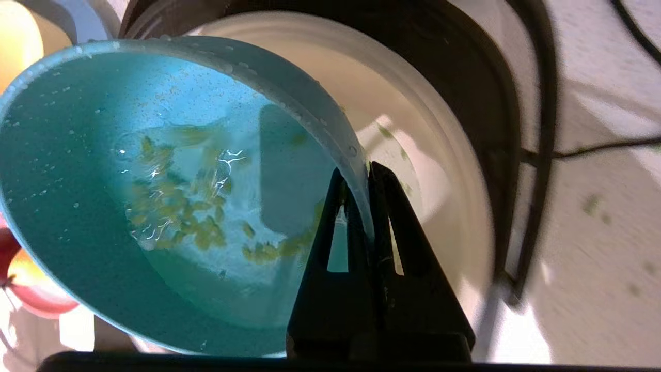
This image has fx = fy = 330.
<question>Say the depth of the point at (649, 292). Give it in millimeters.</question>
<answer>275 millimeters</answer>
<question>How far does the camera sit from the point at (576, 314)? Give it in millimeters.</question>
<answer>291 millimeters</answer>
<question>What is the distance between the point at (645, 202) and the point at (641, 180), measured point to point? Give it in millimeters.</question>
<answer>19 millimeters</answer>
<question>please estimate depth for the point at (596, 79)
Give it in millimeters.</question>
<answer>284 millimeters</answer>
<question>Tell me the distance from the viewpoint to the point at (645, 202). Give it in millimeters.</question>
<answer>275 millimeters</answer>
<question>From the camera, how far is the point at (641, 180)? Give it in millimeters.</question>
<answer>276 millimeters</answer>
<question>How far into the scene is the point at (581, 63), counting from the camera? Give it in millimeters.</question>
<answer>284 millimeters</answer>
